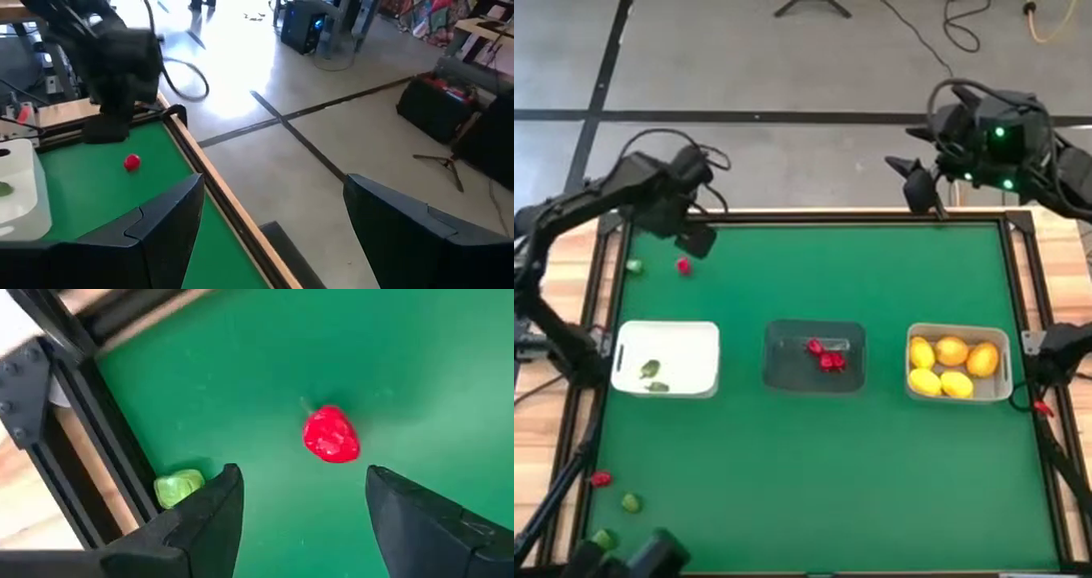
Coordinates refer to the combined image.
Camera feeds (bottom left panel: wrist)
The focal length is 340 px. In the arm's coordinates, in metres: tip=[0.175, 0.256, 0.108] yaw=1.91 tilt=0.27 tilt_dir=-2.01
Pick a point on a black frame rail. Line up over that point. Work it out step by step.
Black frame rail: pixel (96, 428)
Going straight down, the gripper lands at: (323, 428)
Gap right in the image ≈ -0.158 m
Gap up in the image ≈ -0.007 m
Image right, in the arm's axes = (cos(yaw), sin(yaw)) = (cos(1.91), sin(1.91)) = (-0.333, 0.943)
Image up, in the arm's axes = (-sin(yaw), cos(yaw)) = (-0.943, -0.333)
Move = gap right × image right + gap up × image up = -0.158 × (-0.333, 0.943) + (-0.007) × (-0.943, -0.333) = (0.059, -0.147) m
New position = tip + move = (0.175, 0.256) + (0.059, -0.147) = (0.234, 0.109) m
Length of the move = √(0.059² + (-0.147)²) = 0.158 m
Lined up to begin with (within 0.02 m)? 0.158 ≥ 0.02, so no
